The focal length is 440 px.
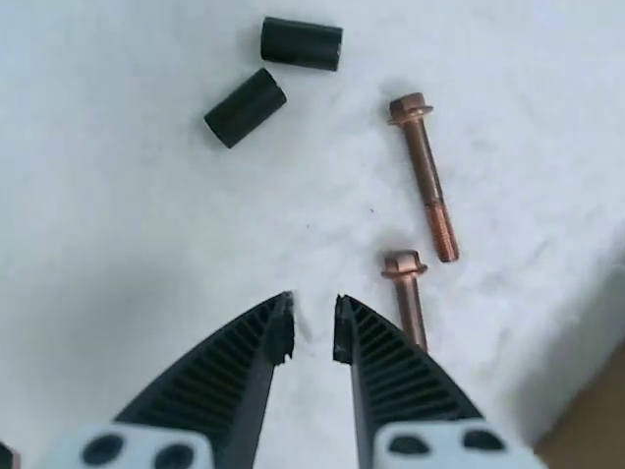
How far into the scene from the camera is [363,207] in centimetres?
20.8

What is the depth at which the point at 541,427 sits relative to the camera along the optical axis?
21.2 cm

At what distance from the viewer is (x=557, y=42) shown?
20.2cm

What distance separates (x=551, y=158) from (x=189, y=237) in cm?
17.4

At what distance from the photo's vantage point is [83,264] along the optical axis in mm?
210

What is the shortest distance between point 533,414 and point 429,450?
0.175 metres

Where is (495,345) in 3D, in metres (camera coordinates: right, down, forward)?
(0.089, 0.054, 0.213)

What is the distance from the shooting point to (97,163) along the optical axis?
0.206m

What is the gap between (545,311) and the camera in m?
0.211

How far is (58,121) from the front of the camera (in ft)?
0.672

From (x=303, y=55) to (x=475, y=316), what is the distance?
0.144 m

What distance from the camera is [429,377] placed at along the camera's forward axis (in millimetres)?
96

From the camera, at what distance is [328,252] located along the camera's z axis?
0.210 m

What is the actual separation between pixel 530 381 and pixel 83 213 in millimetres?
227

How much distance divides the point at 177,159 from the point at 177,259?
4.6 cm

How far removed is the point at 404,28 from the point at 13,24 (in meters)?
0.177

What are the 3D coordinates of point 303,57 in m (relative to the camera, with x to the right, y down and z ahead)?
(-0.004, -0.076, 0.190)

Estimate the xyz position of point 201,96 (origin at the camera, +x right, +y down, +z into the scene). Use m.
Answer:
(-0.050, -0.063, 0.203)
